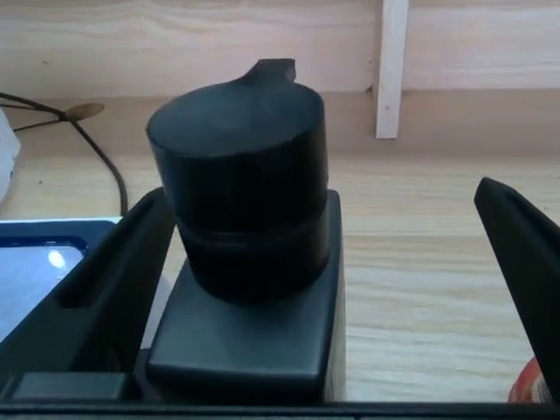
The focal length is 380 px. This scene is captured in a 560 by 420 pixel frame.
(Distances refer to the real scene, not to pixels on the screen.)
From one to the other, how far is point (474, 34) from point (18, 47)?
0.487m

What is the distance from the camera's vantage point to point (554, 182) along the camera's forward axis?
24.9cm

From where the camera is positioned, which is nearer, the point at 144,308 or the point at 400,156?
the point at 144,308

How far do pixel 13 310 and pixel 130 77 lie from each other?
0.372 m

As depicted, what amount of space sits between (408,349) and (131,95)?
421 mm

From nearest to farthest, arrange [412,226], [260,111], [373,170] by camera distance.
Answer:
[260,111]
[412,226]
[373,170]

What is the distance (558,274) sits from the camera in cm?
7.9

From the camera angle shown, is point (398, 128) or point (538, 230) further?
point (398, 128)

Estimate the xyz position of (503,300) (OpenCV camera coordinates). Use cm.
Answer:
(11.2, 4.6, 18.7)

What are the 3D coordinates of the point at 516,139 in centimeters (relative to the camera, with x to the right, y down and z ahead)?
(18.6, -5.6, 29.1)

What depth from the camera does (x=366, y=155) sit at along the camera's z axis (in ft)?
0.993

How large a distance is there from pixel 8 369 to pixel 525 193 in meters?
0.275

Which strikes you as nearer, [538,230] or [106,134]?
[538,230]

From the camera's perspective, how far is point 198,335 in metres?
0.074

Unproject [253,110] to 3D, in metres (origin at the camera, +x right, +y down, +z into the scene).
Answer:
(-0.004, -0.017, 0.065)

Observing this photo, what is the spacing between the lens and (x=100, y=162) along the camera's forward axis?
349 millimetres

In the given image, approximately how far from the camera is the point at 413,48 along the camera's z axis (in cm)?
35.8

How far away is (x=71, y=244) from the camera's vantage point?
156 millimetres

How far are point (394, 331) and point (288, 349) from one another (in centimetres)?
13.0

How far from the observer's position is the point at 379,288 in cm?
20.3

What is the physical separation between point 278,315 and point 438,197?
21.0cm

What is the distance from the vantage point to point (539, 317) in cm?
8.6

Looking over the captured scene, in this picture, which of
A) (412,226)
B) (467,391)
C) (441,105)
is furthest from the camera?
(441,105)
